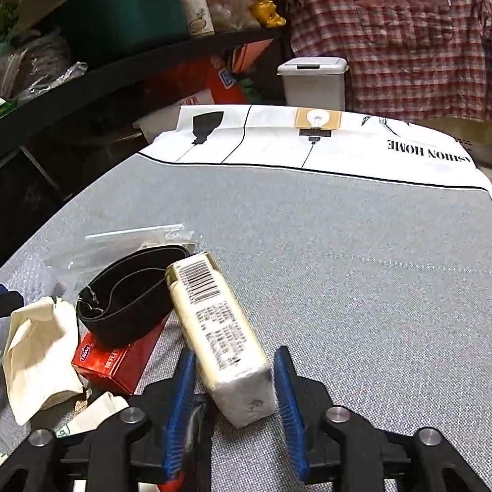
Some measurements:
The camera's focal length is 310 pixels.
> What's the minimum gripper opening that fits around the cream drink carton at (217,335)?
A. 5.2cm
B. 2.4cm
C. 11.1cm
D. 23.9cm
B.
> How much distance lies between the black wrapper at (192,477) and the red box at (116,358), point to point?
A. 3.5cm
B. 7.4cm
B.
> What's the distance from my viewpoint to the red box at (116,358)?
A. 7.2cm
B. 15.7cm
B.
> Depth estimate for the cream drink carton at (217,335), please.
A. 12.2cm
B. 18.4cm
A.
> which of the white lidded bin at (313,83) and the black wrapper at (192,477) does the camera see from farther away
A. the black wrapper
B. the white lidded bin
B.
